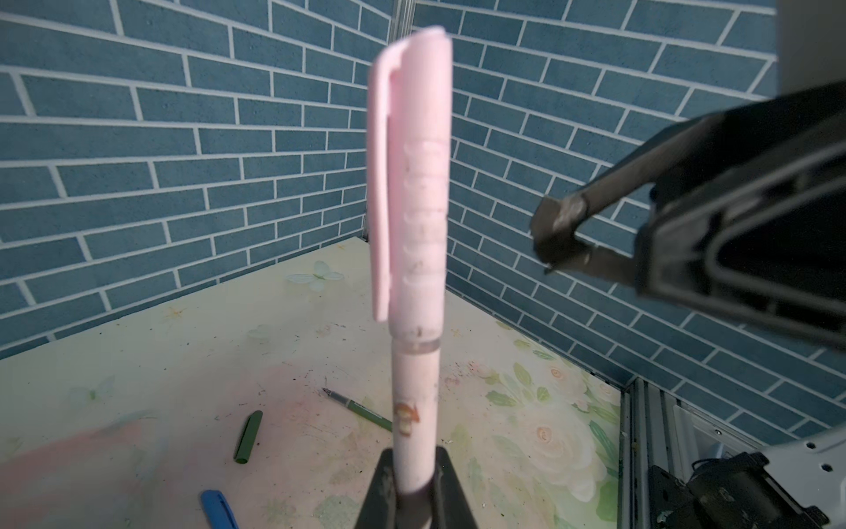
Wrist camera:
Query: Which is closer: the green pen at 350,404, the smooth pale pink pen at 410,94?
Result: the smooth pale pink pen
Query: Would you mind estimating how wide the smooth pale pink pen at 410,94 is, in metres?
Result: approximately 0.017 metres
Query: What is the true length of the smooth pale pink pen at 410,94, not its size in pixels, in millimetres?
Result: approximately 100 millimetres
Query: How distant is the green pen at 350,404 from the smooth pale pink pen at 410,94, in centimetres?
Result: approximately 41.6 centimetres
